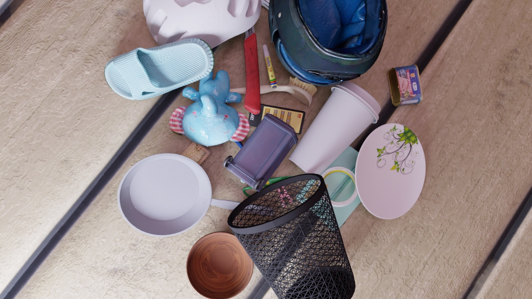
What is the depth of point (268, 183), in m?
0.898
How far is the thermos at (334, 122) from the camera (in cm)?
89.4
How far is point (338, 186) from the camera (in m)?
0.893
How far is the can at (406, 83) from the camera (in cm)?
95.1
